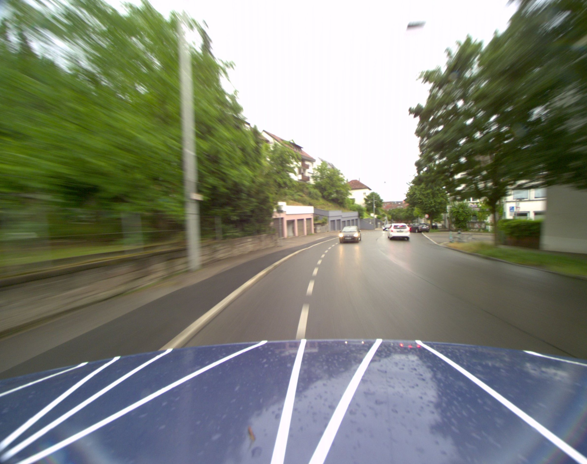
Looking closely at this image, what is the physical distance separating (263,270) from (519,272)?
9.91 m

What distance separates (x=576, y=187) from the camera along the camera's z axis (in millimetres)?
8738

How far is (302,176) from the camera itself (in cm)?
4727

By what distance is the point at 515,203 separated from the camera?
91.0ft

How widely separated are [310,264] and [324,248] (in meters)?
6.24

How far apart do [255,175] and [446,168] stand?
1277 centimetres

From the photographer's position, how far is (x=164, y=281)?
250 inches

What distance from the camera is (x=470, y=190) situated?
11.6 meters

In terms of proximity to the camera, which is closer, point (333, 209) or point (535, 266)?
point (535, 266)

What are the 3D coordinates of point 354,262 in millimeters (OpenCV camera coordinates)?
(2679, 1321, 9705)

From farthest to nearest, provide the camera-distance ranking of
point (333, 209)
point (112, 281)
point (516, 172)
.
point (333, 209)
point (516, 172)
point (112, 281)

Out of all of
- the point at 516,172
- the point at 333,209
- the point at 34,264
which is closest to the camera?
the point at 34,264

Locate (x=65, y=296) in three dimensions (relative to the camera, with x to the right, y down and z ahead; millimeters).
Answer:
(-3852, 1092, 4003)

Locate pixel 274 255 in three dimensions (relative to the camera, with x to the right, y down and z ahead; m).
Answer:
(-0.95, 1.22, 11.83)

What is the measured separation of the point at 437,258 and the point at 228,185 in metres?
10.4

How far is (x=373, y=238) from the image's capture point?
78.2 ft

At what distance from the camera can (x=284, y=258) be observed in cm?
1062

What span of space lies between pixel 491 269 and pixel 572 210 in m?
7.21

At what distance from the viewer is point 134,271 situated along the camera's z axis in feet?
17.8

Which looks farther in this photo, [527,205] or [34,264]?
[527,205]

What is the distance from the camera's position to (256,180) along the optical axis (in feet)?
45.3

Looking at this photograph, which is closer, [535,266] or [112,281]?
[112,281]

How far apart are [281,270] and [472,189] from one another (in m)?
11.0
